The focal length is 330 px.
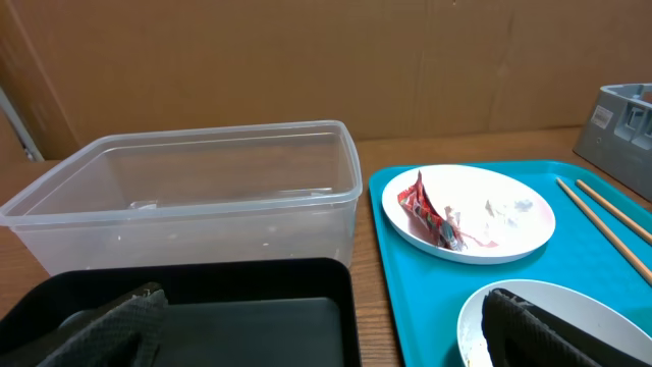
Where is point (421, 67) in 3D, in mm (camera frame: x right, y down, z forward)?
(158, -196, 554)

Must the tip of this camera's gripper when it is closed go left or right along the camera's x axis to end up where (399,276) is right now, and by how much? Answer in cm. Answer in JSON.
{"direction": "right", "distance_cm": 7.1}

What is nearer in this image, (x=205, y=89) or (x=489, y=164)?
(x=489, y=164)

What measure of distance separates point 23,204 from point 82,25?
1.191 ft

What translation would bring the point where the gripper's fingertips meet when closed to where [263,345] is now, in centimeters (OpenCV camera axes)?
(-4.9, 9.3, 16.4)

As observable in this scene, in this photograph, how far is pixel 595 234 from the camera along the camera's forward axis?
35.4cm

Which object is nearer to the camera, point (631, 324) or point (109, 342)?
point (109, 342)

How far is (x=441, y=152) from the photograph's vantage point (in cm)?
55.5

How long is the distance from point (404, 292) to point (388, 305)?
2.1 centimetres

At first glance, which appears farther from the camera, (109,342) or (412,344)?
(412,344)

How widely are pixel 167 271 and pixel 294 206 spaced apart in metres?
0.12

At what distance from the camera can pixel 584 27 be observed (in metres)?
0.53

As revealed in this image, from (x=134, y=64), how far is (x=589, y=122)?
2.406 ft

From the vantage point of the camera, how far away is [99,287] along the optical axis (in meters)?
0.29

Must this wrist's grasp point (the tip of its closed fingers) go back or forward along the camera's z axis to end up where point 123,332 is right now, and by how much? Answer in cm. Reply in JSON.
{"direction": "back", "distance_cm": 2.0}

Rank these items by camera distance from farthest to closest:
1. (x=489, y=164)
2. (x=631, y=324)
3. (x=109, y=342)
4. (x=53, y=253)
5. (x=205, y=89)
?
(x=205, y=89) → (x=489, y=164) → (x=53, y=253) → (x=631, y=324) → (x=109, y=342)

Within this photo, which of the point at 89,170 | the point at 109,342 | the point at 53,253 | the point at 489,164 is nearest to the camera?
the point at 109,342

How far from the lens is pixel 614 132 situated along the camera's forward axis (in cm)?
46.2

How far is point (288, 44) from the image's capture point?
0.53 metres

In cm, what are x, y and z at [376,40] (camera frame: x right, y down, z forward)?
(7.9, -23.1, 52.9)

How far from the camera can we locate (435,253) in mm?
328

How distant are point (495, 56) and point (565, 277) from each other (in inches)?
15.37

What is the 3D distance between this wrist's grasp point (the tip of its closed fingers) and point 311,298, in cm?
21.4

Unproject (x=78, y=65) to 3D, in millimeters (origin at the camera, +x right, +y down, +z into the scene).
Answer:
(-414, -198, 546)

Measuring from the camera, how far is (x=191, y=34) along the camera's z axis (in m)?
0.52

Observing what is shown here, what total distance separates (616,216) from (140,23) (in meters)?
0.70

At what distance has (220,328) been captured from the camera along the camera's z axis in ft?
0.90
